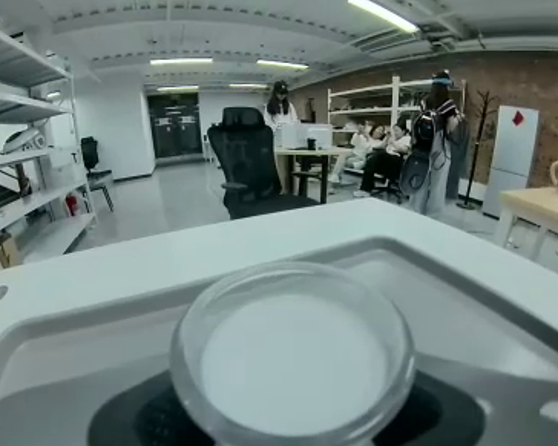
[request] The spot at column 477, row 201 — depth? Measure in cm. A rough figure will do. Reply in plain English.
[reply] The camera is separated from the spot at column 477, row 201 by 227cm.
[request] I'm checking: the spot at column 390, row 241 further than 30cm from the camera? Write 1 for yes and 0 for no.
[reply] 0
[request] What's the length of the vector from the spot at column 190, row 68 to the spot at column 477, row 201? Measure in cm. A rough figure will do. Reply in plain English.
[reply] A string stretched from the spot at column 190, row 68 to the spot at column 477, row 201 would measure 540cm.
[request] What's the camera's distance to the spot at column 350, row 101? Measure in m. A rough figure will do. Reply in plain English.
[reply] Looking through the camera, the spot at column 350, row 101 is about 3.68m away.
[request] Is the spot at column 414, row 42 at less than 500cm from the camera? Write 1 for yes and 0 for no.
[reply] 1
